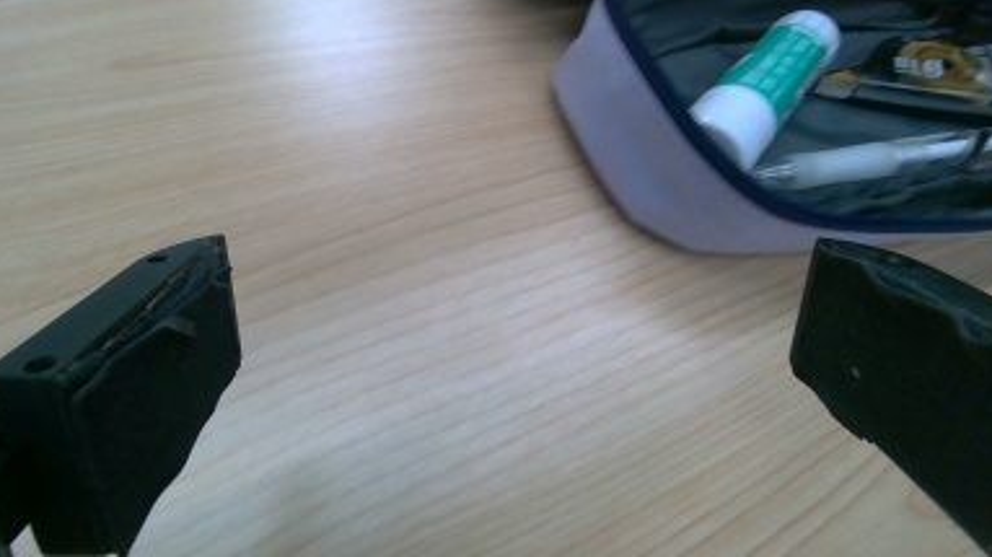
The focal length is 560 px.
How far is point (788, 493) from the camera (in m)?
0.137
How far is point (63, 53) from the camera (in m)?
0.199
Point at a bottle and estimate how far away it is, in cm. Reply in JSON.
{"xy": [752, 99], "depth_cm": 17.6}
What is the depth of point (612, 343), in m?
0.155
